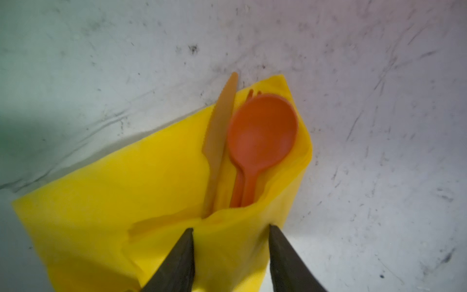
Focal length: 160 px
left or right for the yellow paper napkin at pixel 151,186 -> left
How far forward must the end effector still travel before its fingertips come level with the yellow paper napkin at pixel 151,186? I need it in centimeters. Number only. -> 2.5
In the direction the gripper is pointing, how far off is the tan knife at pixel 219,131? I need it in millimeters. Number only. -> 38
